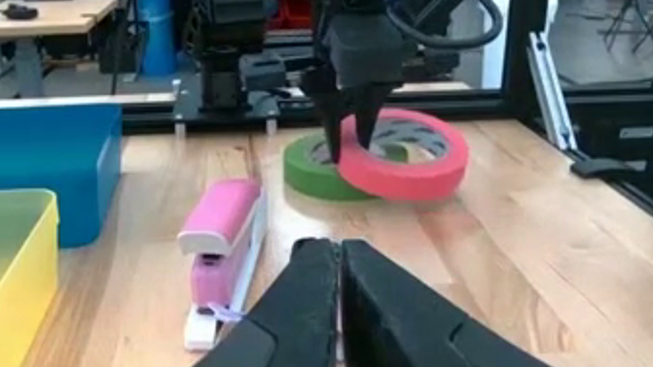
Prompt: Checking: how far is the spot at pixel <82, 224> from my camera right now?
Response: ~0.477 metres

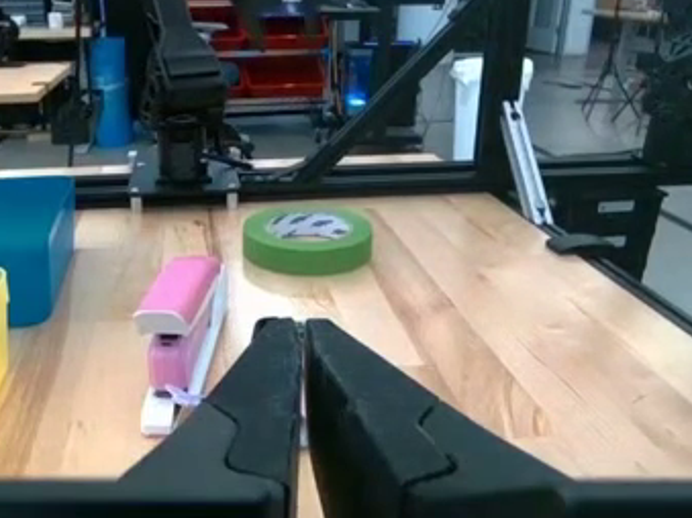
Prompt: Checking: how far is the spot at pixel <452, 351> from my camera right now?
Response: ~0.472 metres

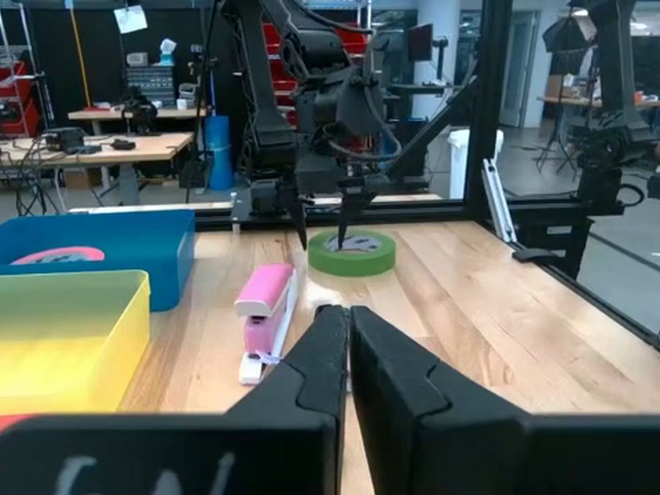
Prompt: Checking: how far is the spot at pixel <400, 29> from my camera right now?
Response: ~3.543 metres

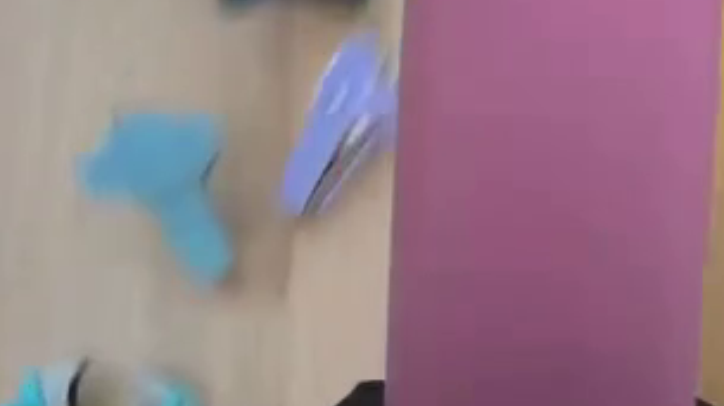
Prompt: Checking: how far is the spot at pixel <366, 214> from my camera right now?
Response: ~0.248 metres

